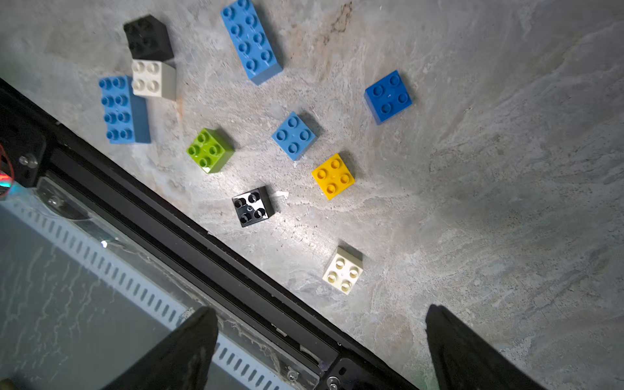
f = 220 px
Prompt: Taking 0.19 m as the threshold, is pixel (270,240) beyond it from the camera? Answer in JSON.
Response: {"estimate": true}

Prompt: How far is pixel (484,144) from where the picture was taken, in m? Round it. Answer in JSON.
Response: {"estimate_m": 0.22}

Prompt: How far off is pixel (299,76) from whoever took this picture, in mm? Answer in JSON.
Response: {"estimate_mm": 222}

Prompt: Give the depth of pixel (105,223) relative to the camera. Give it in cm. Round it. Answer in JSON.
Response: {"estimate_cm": 27}

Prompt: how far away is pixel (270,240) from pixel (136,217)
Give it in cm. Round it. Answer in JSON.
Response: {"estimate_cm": 16}

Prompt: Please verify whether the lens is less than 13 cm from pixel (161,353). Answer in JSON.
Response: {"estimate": true}

